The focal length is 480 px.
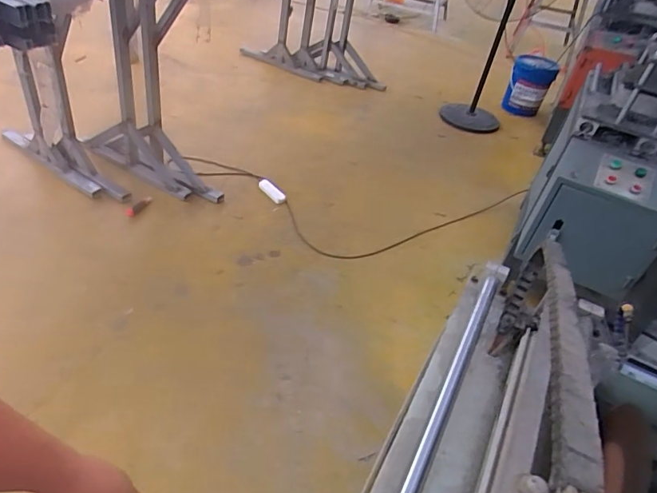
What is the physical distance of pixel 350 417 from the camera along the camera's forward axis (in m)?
1.570

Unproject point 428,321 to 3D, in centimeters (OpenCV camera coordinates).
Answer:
(38.8, 29.3, 194.2)

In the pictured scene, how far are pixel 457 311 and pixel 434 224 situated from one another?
4.694 feet

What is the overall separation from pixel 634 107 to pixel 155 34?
1.868 meters

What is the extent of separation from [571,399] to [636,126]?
135.4 centimetres

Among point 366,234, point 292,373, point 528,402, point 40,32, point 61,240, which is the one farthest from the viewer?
point 366,234

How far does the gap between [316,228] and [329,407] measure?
0.960 meters

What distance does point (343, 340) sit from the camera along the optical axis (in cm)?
183.3

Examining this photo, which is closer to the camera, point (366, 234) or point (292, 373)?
point (292, 373)

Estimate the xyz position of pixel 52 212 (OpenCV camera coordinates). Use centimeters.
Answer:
(-125.1, -15.5, 207.6)

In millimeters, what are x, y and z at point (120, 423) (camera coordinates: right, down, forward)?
(-624, 528, 1421)

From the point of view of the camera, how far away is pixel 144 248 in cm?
205.8

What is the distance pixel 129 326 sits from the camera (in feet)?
5.589

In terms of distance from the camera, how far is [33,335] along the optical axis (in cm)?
158.1

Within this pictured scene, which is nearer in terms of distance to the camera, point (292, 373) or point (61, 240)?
point (292, 373)

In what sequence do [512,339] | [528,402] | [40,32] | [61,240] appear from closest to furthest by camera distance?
[528,402], [512,339], [40,32], [61,240]

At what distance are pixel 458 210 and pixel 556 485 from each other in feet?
7.317

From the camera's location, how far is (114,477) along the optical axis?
21.01 inches

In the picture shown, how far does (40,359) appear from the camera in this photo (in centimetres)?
151.0

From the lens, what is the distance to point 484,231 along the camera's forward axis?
7.774 feet

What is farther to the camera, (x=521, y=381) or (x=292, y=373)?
(x=292, y=373)

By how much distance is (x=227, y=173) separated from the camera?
2549 millimetres

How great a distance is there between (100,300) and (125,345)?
259mm
